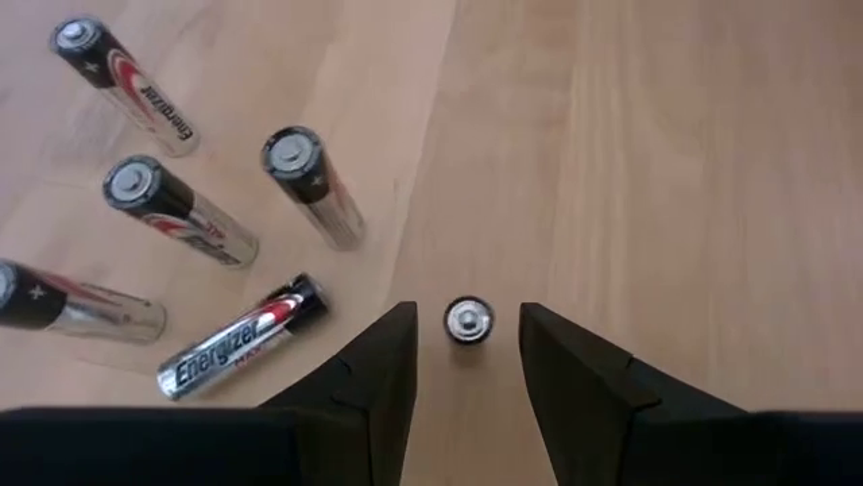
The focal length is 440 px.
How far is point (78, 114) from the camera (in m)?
0.174
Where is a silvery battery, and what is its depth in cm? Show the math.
Pixel: (208, 362)
Opposite edges: (162, 392), (319, 290)
Apparent size = √((319 - 162)² + (392 - 290)²) = 187 px
Real size ≈ 5.0 cm
Depth = focal length × real size / apparent size = 440 × 5.0 / 187 = 11.8 cm
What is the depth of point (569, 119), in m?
0.159
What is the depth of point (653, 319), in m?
0.132
